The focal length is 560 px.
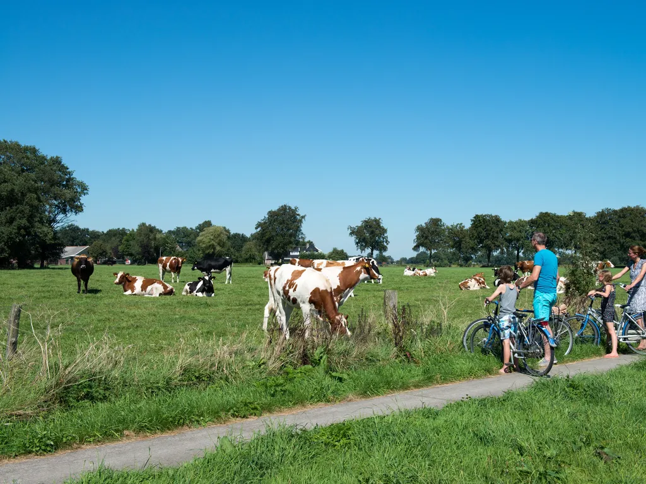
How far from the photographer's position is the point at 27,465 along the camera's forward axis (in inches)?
203

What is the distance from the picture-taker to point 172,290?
27703 mm

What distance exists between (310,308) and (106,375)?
5253 mm

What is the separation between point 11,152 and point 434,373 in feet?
248

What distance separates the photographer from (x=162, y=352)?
945 centimetres

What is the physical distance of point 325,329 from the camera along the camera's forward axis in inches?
382

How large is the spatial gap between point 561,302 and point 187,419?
14.6m

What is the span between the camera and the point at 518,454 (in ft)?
17.0

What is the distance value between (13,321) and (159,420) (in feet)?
9.25

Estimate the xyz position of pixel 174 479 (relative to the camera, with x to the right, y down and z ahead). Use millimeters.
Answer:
(-1216, 1949, 4551)

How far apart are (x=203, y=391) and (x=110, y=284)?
26829 mm

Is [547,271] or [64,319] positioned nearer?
[547,271]

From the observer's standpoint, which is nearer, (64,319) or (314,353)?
(314,353)

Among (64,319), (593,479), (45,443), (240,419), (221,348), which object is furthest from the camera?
(64,319)

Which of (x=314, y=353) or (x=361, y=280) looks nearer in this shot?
(x=314, y=353)

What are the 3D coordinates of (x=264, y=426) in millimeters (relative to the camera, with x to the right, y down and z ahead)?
(-683, 2145, 6441)

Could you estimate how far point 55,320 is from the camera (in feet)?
51.9

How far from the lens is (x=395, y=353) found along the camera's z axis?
10.3 m

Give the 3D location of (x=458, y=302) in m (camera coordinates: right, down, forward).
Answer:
(6.08, 2.74, 24.98)

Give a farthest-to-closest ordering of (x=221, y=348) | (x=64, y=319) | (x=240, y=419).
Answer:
(x=64, y=319) > (x=221, y=348) > (x=240, y=419)

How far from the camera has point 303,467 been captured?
487 cm

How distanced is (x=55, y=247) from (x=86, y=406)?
70247mm

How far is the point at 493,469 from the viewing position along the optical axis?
4.91m
